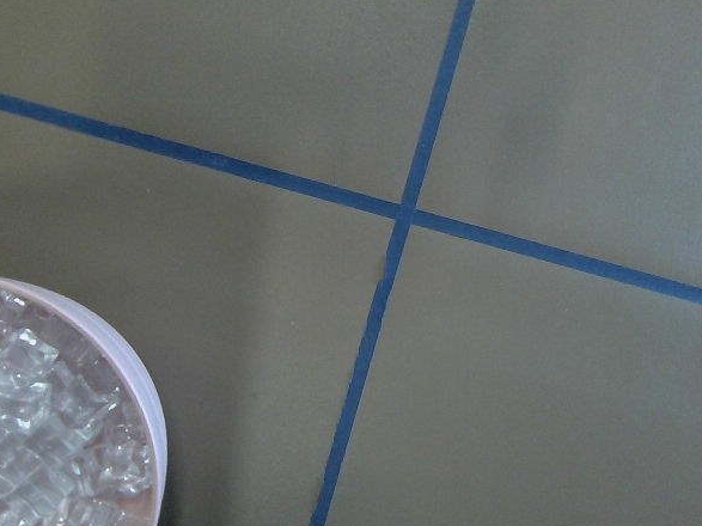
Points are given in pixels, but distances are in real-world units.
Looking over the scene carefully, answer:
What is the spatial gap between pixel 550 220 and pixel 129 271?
0.883 ft

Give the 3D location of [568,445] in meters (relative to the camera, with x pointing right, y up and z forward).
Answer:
(0.145, -0.122, 0.366)

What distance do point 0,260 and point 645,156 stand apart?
16.22 inches

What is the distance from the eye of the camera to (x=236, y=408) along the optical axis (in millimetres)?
358

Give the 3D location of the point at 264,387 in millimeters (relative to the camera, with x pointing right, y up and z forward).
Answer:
(-56, -81, 358)

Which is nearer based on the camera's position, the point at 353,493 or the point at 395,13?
the point at 395,13

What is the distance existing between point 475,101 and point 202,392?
254mm

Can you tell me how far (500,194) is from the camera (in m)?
0.35

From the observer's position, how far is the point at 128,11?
33.7 centimetres

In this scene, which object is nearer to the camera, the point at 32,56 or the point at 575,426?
the point at 32,56

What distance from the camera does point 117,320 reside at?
352mm

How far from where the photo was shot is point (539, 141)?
34.9 centimetres

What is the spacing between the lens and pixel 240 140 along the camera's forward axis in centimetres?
34.5

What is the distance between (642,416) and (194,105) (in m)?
0.35

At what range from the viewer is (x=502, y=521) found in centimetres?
36.9

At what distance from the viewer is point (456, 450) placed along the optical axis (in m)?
0.36

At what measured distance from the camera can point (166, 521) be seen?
0.36 meters

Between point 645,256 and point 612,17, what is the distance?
0.15 metres

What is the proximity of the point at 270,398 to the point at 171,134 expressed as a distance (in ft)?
0.58

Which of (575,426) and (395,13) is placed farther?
(575,426)

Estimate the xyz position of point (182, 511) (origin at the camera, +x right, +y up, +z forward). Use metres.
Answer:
(-0.111, -0.163, 0.363)
